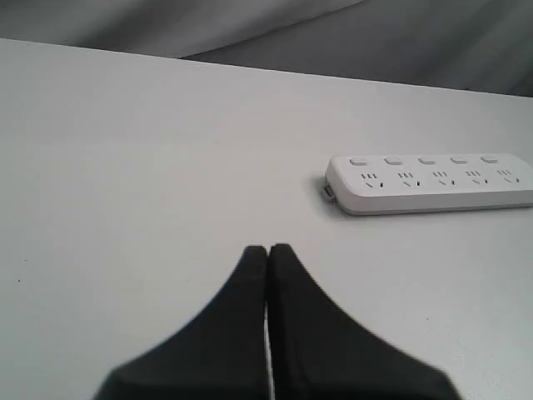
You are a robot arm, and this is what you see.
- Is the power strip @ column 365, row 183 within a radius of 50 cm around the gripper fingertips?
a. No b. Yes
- b.
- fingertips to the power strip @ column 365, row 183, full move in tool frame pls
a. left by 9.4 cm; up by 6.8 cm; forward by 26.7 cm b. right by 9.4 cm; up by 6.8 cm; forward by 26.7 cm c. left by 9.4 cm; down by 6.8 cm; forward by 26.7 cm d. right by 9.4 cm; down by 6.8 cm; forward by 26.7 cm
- d.
